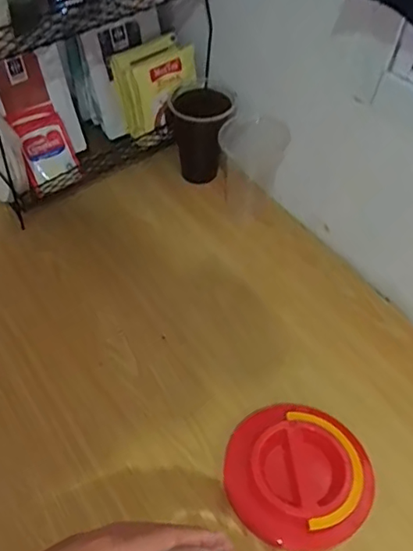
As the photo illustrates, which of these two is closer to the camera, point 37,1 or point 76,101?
point 37,1

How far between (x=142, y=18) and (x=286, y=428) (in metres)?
0.572

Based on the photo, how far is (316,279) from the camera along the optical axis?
2.318ft

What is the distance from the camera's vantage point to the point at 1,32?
1.902ft

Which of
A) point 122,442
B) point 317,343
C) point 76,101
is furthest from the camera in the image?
point 76,101

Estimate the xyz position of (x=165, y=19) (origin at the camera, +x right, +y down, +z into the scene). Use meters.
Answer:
(-0.057, -0.340, 0.771)

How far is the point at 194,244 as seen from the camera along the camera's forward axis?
0.749 meters

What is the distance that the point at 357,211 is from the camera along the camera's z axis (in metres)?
0.701

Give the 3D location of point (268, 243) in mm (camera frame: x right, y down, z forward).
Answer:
(78, -39, 740)

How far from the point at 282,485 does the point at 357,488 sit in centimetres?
6.9

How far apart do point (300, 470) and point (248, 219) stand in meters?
0.347

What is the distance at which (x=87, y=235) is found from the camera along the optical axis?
733mm

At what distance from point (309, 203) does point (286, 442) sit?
0.336m

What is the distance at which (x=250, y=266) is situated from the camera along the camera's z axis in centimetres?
75.1

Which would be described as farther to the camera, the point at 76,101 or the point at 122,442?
the point at 76,101

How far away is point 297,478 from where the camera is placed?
530 mm

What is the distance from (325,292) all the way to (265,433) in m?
0.220

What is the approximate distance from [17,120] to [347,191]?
0.440 meters

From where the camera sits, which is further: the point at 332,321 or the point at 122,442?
the point at 332,321

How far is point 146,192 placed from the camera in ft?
2.593

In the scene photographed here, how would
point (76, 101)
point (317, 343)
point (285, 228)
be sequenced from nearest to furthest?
point (317, 343)
point (285, 228)
point (76, 101)

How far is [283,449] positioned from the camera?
54.3 cm

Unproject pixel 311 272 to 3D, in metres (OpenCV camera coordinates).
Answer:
(0.129, -0.001, 0.710)
